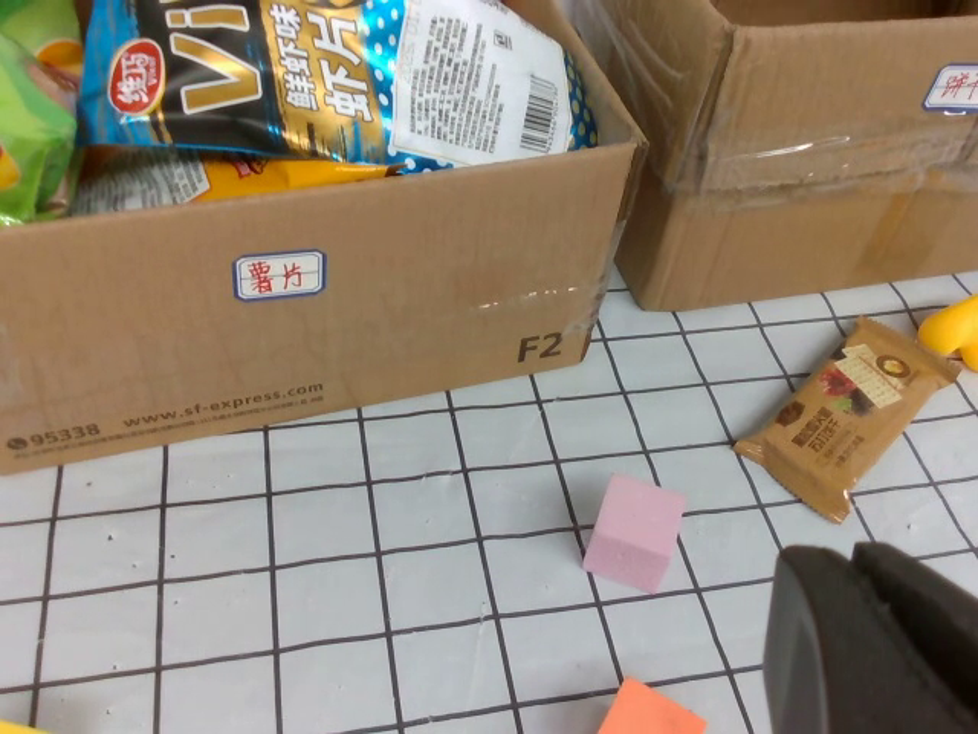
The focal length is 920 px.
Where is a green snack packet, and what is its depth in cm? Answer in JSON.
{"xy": [38, 126], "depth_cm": 31.1}
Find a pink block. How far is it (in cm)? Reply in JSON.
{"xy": [636, 531], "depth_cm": 40.1}
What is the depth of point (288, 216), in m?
0.36
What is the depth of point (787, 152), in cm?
45.2
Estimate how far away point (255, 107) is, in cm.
35.6
